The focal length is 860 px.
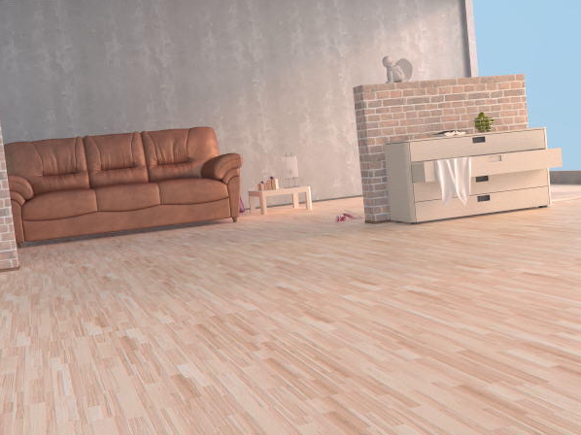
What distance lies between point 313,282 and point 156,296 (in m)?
0.72

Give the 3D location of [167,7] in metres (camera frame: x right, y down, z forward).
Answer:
(-1.36, -2.33, 9.67)

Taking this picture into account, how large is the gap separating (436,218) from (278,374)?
159 inches

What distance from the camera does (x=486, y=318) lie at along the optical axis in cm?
275

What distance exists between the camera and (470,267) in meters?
3.87

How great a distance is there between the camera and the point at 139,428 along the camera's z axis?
1986mm

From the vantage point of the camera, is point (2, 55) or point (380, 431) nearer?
point (380, 431)

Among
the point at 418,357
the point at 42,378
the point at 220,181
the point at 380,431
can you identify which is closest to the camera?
the point at 380,431

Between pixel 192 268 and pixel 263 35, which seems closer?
pixel 192 268

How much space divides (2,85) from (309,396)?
7.97 metres

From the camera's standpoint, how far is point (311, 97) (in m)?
10.2

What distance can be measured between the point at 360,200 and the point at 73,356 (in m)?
6.99

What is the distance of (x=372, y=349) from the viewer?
98.7 inches

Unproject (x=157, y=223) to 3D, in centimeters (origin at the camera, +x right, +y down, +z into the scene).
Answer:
(-121, 6, 799)

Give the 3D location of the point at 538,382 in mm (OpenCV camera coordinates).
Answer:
(584, 388, 1993)

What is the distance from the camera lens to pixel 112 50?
9.53 metres

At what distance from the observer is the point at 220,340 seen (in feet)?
9.40

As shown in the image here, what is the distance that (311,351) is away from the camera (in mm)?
2556

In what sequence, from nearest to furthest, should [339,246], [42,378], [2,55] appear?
[42,378] < [339,246] < [2,55]

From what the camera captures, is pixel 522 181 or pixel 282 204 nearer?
pixel 522 181

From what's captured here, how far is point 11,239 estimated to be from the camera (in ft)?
19.1

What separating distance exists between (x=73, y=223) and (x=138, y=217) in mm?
568

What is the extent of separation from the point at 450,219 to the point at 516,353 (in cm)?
404
